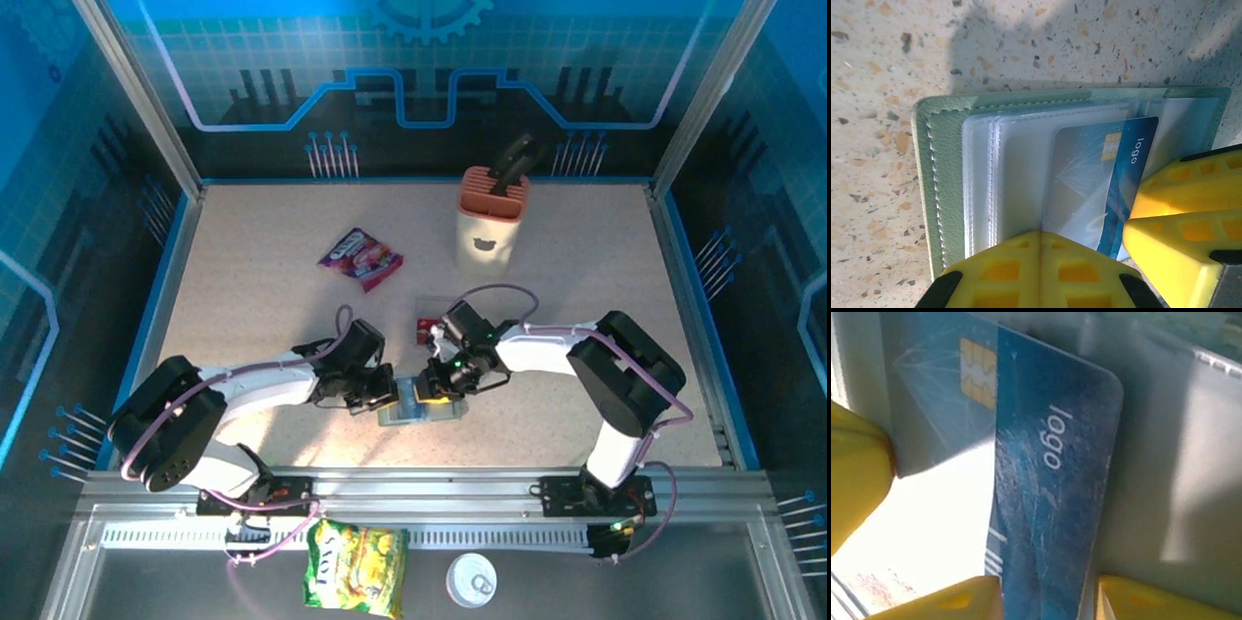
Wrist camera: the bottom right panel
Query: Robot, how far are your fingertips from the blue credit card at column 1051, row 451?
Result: 3.3 cm in a straight line.
